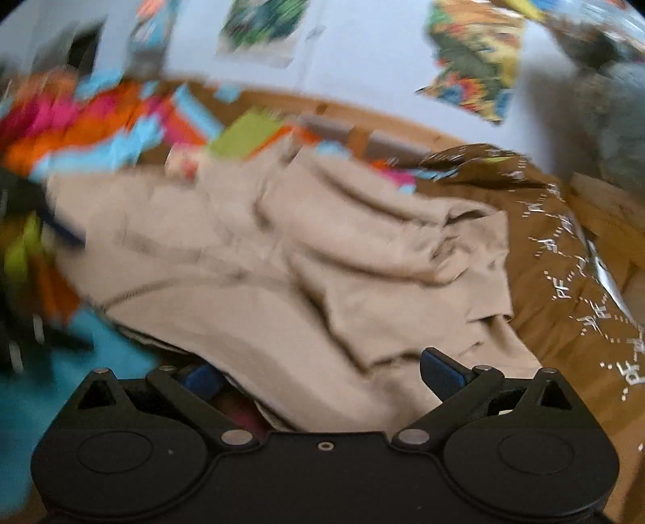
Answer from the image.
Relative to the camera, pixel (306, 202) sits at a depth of 14.9 inches.
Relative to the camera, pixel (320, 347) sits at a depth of 8.0 inches.
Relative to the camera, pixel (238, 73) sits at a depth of 27.7 inches.
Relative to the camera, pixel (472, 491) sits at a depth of 1.5 inches.
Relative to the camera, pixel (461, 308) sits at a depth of 11.7 inches.
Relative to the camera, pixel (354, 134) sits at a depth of 26.0 inches.
